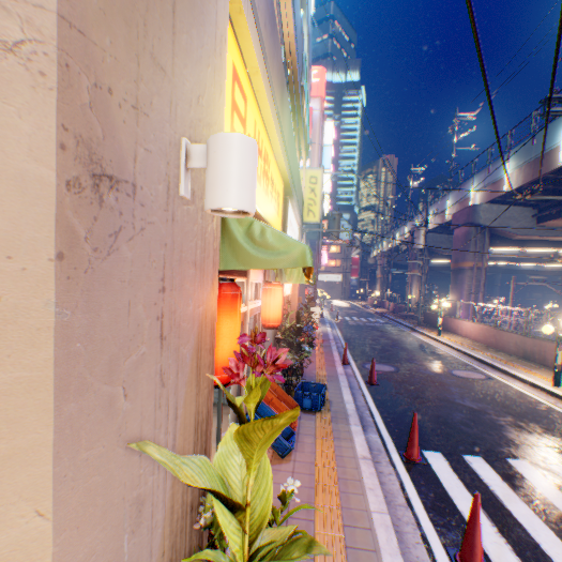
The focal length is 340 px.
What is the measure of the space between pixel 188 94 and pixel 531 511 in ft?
21.9

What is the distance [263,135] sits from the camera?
5456mm

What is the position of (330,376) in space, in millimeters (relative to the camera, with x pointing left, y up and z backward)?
(-1551, -3056, -10779)

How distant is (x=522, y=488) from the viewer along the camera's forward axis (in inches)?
215

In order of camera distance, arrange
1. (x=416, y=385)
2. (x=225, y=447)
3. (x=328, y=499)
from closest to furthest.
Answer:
1. (x=225, y=447)
2. (x=328, y=499)
3. (x=416, y=385)

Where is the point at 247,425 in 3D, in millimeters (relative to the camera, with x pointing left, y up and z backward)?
(155, -671, -1534)

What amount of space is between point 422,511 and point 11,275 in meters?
5.66

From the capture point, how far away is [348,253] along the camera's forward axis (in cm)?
7420

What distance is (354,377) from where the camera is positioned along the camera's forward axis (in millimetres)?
11621

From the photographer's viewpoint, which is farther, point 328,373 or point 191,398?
point 328,373

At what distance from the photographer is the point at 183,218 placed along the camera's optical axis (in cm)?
206

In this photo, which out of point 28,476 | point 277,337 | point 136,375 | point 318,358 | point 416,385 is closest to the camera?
point 28,476

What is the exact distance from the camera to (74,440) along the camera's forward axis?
114 cm

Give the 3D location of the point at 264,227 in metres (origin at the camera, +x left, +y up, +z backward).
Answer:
(0.14, 0.44, -2.90)

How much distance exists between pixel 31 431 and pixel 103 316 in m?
0.45

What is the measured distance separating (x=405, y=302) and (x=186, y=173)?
40.5 meters

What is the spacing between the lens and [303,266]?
9.35 ft

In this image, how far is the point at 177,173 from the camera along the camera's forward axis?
1.95 m

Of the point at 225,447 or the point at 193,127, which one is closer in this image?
the point at 225,447

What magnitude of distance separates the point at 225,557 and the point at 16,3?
2429 millimetres

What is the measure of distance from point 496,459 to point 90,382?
7.60 meters

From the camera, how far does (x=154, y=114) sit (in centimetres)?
167
